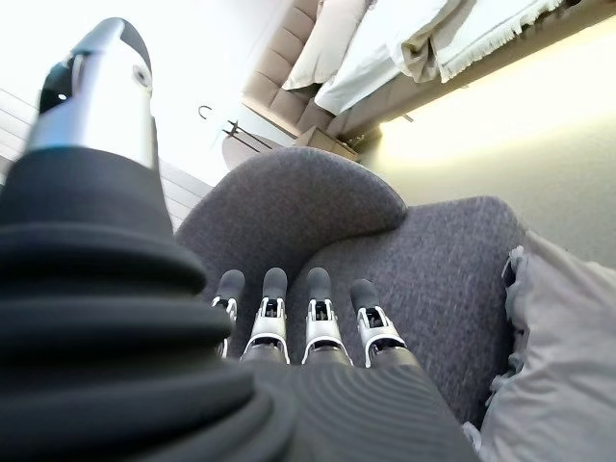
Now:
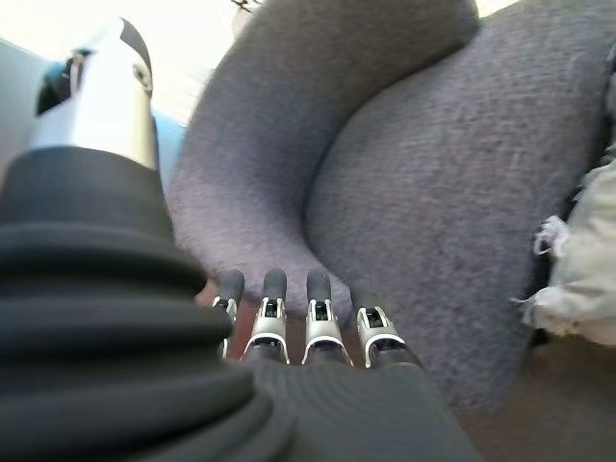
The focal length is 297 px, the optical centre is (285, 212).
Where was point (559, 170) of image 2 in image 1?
[467, 379]
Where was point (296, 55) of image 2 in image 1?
[264, 209]
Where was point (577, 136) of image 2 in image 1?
[479, 346]
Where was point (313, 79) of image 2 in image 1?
[278, 227]
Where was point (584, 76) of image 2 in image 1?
[479, 293]
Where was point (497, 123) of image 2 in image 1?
[415, 321]
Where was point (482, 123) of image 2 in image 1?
[405, 316]
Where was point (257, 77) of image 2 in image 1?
[230, 220]
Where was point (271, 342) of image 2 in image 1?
on the gripper
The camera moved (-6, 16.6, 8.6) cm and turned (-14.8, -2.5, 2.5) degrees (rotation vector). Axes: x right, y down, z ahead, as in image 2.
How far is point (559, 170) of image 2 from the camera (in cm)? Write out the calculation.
Match in image 1: (467, 379)
Lens distortion: too large to triangulate
Depth by eye ≈ 39.3 cm
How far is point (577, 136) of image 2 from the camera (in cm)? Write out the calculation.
Match in image 1: (479, 346)
Lens distortion: too large to triangulate
Depth by eye ≈ 39.6 cm
